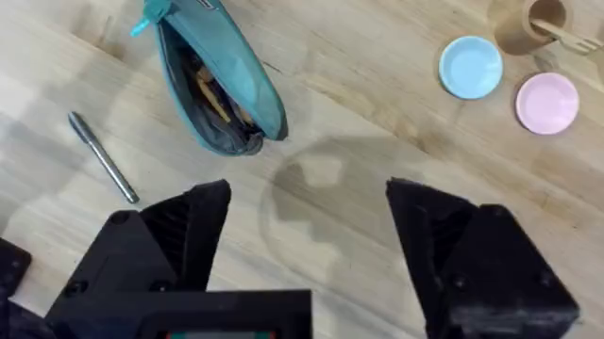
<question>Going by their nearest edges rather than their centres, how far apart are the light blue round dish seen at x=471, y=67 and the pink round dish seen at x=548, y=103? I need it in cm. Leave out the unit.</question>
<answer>3.0</answer>
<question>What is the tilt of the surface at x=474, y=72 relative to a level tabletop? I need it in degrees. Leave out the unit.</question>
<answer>3</answer>
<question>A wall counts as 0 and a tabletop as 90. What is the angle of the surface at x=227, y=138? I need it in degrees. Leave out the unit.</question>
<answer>36</answer>
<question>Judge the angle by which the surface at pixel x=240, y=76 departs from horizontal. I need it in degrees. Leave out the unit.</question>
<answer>15</answer>
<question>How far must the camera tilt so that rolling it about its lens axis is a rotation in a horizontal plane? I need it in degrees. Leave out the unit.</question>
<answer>4</answer>
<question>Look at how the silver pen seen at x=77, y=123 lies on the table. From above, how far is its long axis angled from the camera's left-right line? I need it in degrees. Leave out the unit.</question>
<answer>55</answer>
